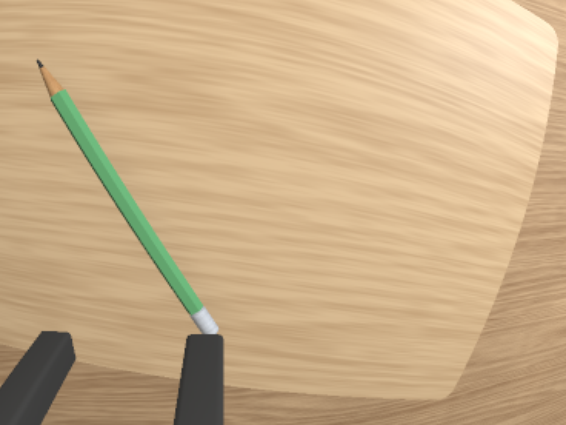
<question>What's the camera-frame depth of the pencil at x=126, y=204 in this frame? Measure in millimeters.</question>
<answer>155</answer>
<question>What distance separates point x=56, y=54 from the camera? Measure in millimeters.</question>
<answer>142</answer>
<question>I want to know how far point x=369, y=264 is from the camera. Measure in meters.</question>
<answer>0.187</answer>
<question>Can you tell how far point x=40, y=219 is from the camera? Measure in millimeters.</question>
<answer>157</answer>
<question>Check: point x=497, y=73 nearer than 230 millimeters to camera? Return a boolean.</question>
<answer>true</answer>
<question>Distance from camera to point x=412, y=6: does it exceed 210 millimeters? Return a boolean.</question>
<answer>false</answer>
